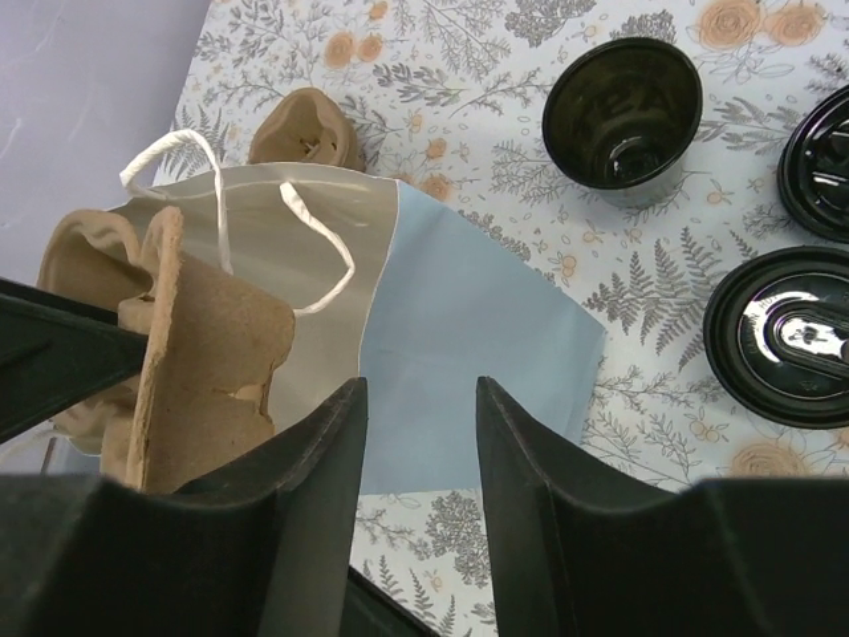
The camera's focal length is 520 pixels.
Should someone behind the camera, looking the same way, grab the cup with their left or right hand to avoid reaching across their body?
right
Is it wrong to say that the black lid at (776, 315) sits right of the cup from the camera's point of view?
no
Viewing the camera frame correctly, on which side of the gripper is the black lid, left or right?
right
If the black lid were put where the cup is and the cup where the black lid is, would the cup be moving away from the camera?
no
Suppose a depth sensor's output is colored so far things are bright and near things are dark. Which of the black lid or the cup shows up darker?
the black lid
